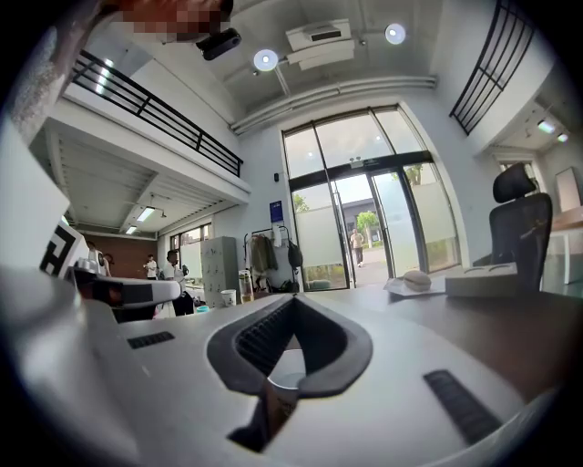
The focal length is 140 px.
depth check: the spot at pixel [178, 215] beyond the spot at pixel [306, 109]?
yes

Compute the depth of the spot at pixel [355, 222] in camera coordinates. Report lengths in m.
about 2.56 meters

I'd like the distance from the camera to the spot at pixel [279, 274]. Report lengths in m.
about 2.64 meters

